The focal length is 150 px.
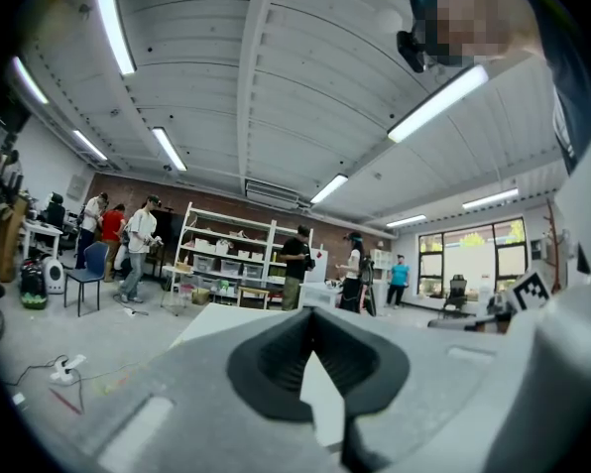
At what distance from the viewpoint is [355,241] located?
206.8cm

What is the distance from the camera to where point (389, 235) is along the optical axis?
4.938 meters

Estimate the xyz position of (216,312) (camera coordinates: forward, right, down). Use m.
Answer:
(0.658, -0.396, 0.378)

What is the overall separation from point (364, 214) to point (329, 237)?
133.1cm

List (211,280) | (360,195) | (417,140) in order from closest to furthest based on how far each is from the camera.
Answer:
(417,140), (211,280), (360,195)

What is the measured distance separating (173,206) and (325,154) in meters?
3.843

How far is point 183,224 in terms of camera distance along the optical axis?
9.228 feet

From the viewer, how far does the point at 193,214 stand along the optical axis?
3.283m

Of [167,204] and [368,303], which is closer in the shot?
[368,303]

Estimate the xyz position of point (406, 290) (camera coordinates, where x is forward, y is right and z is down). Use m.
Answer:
(4.490, 4.009, 1.981)

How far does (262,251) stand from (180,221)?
216.3cm

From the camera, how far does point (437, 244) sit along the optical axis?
12.577ft

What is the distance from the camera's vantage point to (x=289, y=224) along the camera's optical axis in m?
4.177

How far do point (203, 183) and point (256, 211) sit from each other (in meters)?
1.624

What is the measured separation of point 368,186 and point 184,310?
4163mm

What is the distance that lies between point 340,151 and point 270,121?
3.786 feet

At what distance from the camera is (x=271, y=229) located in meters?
3.356

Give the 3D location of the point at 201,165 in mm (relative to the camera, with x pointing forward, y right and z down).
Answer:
(2933, -2139, -1607)

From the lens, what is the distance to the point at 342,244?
4673mm

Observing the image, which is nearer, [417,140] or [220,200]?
[417,140]

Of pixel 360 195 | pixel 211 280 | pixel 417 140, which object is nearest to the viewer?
pixel 417 140

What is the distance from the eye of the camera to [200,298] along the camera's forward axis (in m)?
2.405

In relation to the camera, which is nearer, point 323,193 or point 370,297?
point 370,297
